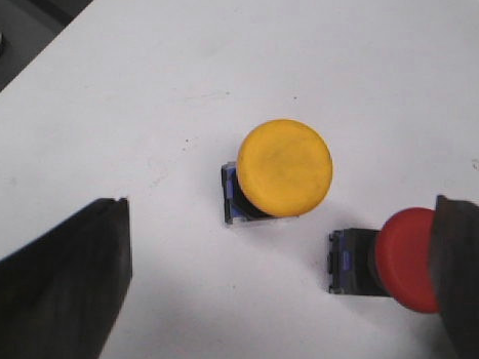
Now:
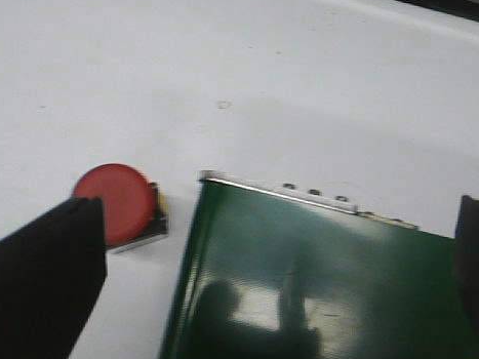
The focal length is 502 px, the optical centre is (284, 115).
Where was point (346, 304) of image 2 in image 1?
out of view
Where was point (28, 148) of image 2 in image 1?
hidden
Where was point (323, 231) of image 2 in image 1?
out of view
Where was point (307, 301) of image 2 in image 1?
out of view
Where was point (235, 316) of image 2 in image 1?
out of view
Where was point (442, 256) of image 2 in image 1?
out of view
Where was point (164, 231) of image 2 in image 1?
hidden
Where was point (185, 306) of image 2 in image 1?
out of view
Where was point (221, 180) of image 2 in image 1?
out of view
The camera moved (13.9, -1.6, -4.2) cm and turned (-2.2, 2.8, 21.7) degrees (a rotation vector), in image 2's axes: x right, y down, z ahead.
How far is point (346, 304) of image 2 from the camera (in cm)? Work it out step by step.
Same point in image 1: out of view, so can't triangulate
Estimated depth ≈ 24.2 cm
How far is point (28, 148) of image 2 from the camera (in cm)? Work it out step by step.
Same point in image 1: hidden, so can't triangulate
Estimated depth ≈ 31.4 cm
